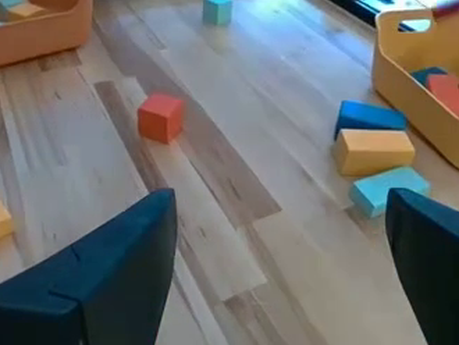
(1) Seen from in front of a backlit sign showing this photo, does the orange-red cube @ 160,113 appear to the left or right of the red block @ 441,81?
Solution: left
(2) Which would be the incorrect pick if the instruction was 'take the one on the right in this view', the red block @ 441,81 or the orange-red cube @ 160,113?
Solution: the orange-red cube
